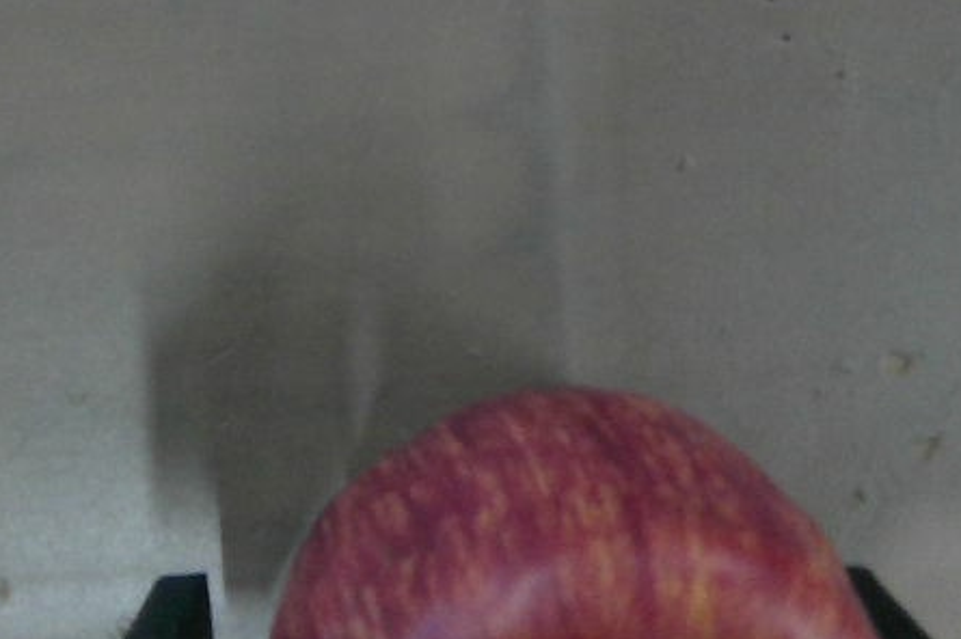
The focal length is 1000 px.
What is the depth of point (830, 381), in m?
0.149
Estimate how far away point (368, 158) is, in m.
0.146
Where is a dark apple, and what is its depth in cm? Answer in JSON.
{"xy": [569, 570], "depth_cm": 10.1}
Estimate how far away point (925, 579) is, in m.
0.152
